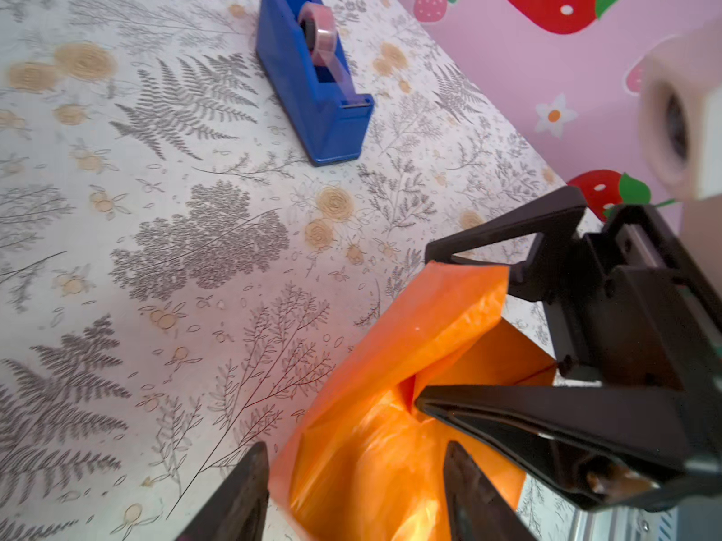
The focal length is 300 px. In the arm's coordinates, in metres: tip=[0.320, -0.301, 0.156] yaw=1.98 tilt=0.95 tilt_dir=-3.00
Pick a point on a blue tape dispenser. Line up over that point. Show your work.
Blue tape dispenser: pixel (300, 51)
Where the gripper would land: (340, 456)
Gap right in the picture ≈ -0.024 m
Gap up in the picture ≈ 0.306 m
Picture right, in the arm's axes = (cos(yaw), sin(yaw)) = (cos(1.98), sin(1.98)) = (-0.398, 0.917)
Picture up, in the arm's axes = (-sin(yaw), cos(yaw)) = (-0.917, -0.398)
Move = gap right · picture right + gap up · picture up = -0.024 · (-0.398, 0.917) + 0.306 · (-0.917, -0.398) = (-0.271, -0.144) m
Goal = tip + move = (0.320, -0.301) + (-0.271, -0.144) = (0.049, -0.445) m
Distance to move = √((-0.271)² + (-0.144)²) = 0.307 m
Lined up before moving (within 0.02 m)? 0.307 ≥ 0.02, so no
